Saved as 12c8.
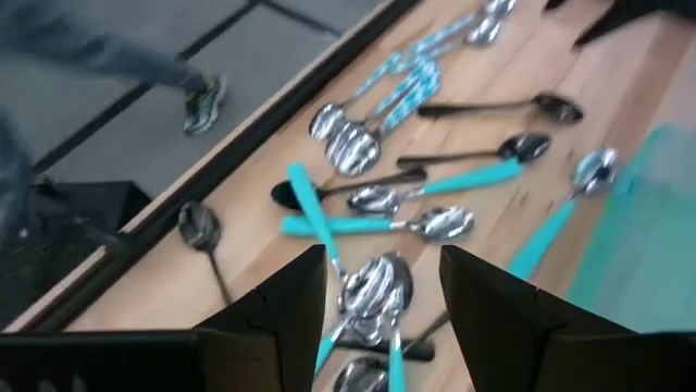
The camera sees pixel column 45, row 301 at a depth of 32.7 cm.
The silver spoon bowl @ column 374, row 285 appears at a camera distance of 33.1 cm.
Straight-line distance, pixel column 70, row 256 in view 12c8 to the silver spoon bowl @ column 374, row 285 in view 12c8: 64.5 cm.
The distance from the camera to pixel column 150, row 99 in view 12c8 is 163.4 cm.
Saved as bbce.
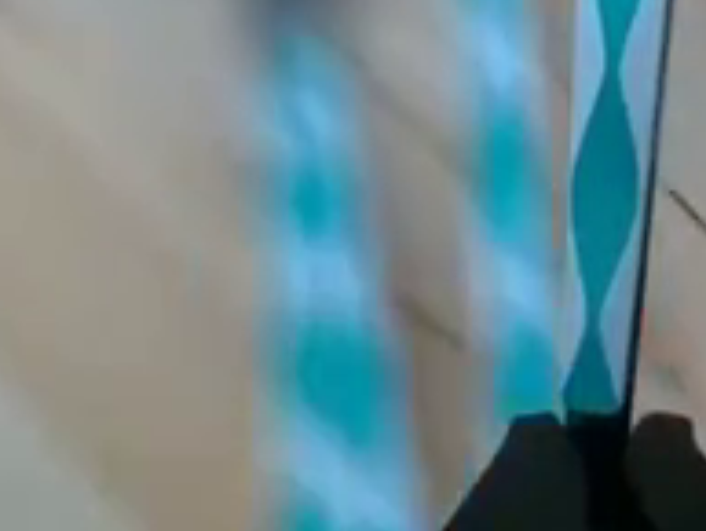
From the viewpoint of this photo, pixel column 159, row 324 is 19.6 cm away.
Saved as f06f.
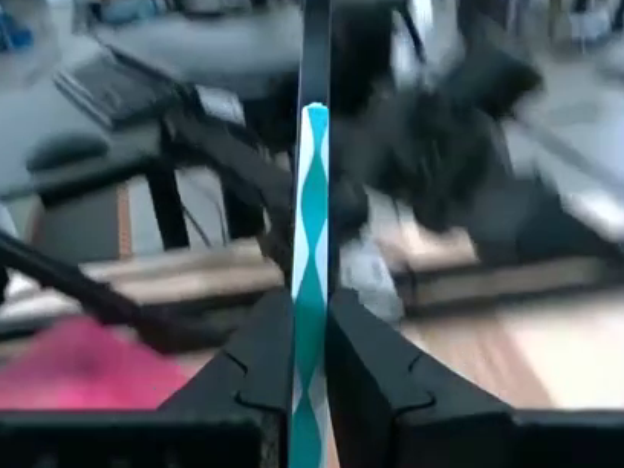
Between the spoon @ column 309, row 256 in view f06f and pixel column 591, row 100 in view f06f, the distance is 369.0 cm.
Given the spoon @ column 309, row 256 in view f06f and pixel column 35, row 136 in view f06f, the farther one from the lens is pixel column 35, row 136 in view f06f.
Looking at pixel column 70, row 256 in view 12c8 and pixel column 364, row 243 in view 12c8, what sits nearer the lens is pixel column 364, row 243 in view 12c8.
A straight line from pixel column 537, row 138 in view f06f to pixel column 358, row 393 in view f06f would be 306.9 cm long.
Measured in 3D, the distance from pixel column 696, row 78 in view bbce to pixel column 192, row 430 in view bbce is 9.8 cm.
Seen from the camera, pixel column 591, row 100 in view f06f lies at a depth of 325.1 cm.
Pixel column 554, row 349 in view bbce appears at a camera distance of 18.5 cm.
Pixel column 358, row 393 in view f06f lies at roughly 8.1 cm from the camera.
